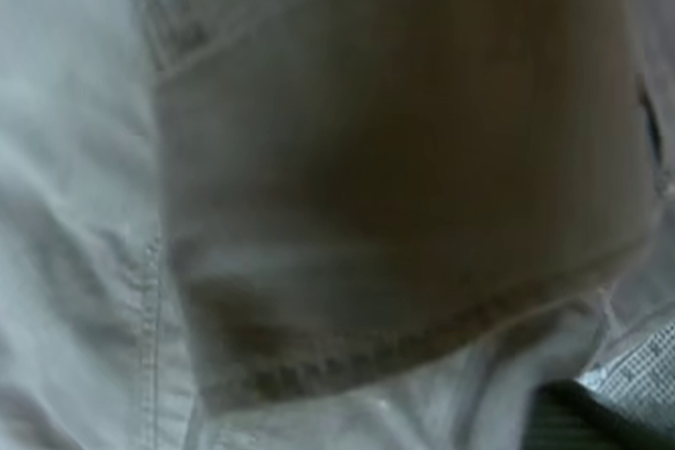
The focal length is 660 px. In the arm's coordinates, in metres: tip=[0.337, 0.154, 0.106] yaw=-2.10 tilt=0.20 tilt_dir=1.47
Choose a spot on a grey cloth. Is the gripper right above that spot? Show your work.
Grey cloth: at (244, 45)
Spot straight below the gripper: (314, 142)
Gap right in the picture ~ -0.021 m
Gap up in the picture ~ 0.021 m
Picture right, in the arm's axes = (cos(yaw), sin(yaw)) = (cos(-2.10), sin(-2.10)) = (-0.505, -0.863)
Picture up, in the arm's axes = (-sin(yaw), cos(yaw)) = (0.863, -0.505)
Move = gap right * picture right + gap up * picture up = -0.021 * (-0.505, -0.863) + 0.021 * (0.863, -0.505) = (0.029, 0.008) m
New position = tip + move = (0.337, 0.154) + (0.029, 0.008) = (0.366, 0.162) m
Length of the move = sqrt(0.029**2 + 0.008**2) = 0.030 m
Lined up (within 0.02 m)? 0.030 >= 0.02, so no
